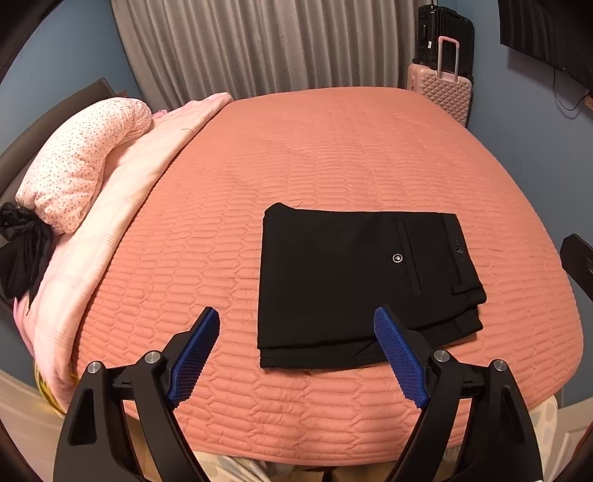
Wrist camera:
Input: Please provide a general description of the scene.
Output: The photo shows a bedroom with a bed covered by a coral quilted spread, on which a folded black garment has been laid. A patterned pillow and a pink blanket lie on the left side of the bed, while luggage stands in the far right corner near the curtains. The two jaws of a gripper are visible in the foreground.
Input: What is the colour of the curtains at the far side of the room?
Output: The curtains are grey.
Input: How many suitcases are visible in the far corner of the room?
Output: Two suitcases.
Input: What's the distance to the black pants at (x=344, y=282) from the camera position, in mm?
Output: 301mm.
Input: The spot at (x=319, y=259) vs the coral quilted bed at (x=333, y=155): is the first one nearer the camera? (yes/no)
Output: Yes.
